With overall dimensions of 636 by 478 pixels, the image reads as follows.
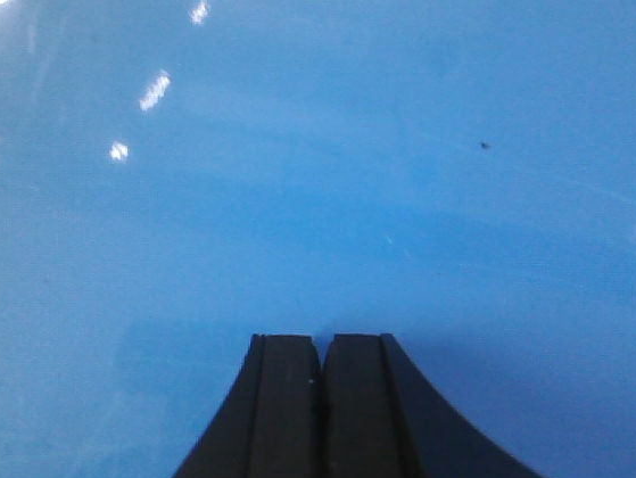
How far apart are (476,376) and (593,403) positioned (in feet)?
0.10

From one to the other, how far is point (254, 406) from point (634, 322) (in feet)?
0.32

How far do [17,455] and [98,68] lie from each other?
8.9 cm

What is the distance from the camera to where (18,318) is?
5.11 inches

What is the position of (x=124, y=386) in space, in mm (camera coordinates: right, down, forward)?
(-44, 33, 130)

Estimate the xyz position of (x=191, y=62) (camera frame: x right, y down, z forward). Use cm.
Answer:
(-2.8, -4.0, 12.7)

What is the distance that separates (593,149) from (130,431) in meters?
0.12

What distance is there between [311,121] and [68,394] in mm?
83

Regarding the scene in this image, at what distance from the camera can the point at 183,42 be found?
5.00 inches

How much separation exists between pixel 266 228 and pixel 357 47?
46 mm

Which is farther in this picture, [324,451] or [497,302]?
[497,302]

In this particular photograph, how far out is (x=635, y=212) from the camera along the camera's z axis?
0.438ft

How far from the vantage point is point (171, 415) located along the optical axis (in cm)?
13.1

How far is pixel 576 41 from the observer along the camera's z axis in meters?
0.13

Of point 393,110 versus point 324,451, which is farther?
point 393,110

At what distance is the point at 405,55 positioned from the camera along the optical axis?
0.13 meters

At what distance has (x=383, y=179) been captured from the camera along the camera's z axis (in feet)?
0.43

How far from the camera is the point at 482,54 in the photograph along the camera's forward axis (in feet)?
0.43

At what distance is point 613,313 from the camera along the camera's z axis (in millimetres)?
135

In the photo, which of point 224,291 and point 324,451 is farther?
point 224,291

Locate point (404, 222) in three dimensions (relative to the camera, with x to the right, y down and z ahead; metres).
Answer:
(0.020, -0.004, 0.131)
